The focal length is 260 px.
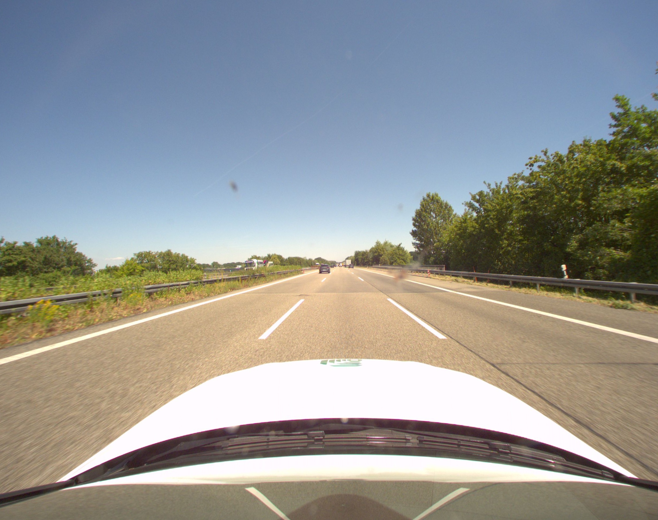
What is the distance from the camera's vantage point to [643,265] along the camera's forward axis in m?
9.50

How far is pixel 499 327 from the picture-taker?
5840 millimetres

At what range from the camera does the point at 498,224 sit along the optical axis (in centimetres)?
1925

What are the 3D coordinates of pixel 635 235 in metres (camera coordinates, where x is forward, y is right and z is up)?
(9.96, 12.44, 0.98)

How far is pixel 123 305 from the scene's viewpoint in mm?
8987

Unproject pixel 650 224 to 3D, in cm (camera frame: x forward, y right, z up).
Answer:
(934, 1224, 132)

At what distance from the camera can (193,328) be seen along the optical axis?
6452mm

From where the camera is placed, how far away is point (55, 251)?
31572 millimetres

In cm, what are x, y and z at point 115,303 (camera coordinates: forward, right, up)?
(954, -768, -155)

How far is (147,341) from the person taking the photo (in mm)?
5512

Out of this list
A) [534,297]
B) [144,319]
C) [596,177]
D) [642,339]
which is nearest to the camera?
[642,339]

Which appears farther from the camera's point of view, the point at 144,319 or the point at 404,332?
the point at 144,319

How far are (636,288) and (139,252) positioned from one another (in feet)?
174

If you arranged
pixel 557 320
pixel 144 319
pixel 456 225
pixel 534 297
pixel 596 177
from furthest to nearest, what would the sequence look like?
pixel 456 225 → pixel 596 177 → pixel 534 297 → pixel 144 319 → pixel 557 320

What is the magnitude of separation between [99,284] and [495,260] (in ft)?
78.5

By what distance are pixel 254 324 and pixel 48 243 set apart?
40043 millimetres

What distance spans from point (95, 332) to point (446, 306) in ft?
32.9

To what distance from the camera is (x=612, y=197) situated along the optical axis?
1107 cm

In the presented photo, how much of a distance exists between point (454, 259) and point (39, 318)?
95.7 ft

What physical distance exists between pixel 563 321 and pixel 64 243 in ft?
158

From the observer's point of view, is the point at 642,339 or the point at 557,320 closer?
the point at 642,339

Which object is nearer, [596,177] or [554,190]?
[596,177]

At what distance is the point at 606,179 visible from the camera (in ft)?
40.9
